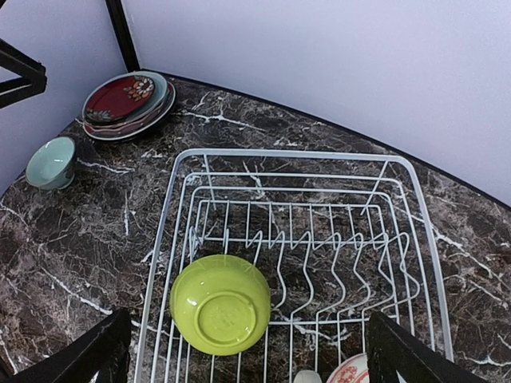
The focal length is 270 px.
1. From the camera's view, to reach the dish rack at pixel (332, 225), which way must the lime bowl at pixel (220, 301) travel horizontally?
right
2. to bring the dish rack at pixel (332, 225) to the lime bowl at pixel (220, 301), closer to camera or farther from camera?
closer
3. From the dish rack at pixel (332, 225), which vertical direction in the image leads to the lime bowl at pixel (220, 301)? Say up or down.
down
